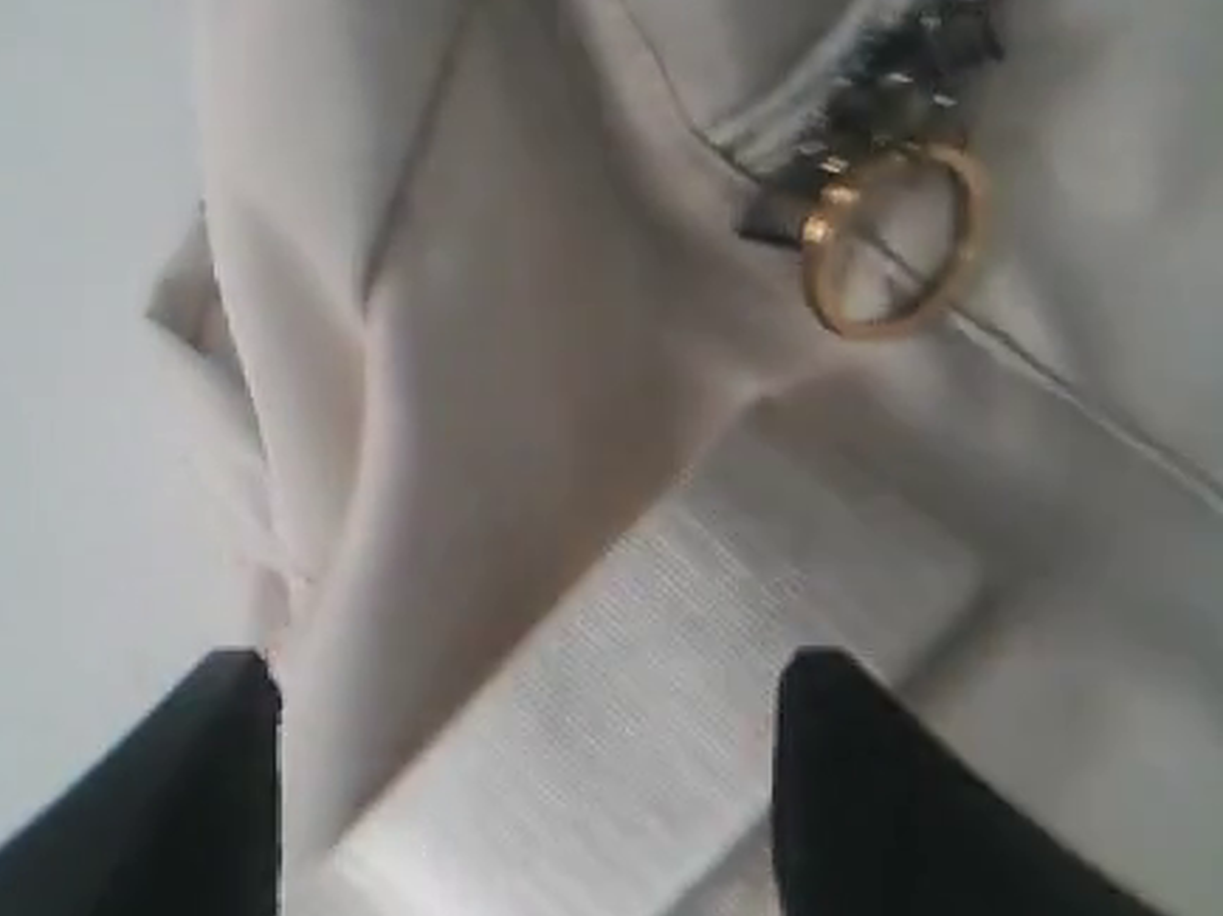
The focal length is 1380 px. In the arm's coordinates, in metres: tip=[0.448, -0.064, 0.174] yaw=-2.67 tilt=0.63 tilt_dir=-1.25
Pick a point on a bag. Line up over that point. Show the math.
Bag: at (1142, 604)
Going straight down, the gripper lands at: (423, 754)
Offset right in the image ≈ 0.106 m
Offset up in the image ≈ 0.022 m
Image right, in the arm's axes = (cos(yaw), sin(yaw)) = (cos(-2.67), sin(-2.67)) = (-0.891, -0.454)
Image up, in the arm's axes = (-sin(yaw), cos(yaw)) = (0.454, -0.891)
Move = offset right × image right + offset up × image up = 0.106 × (-0.891, -0.454) + 0.022 × (0.454, -0.891) = (-0.084, -0.068) m
Goal = tip + move = (0.448, -0.064) + (-0.084, -0.068) = (0.364, -0.132) m
Distance to move = √((-0.084)² + (-0.068)²) = 0.108 m
Lined up before moving (within 0.02 m)? 0.108 ≥ 0.02, so no
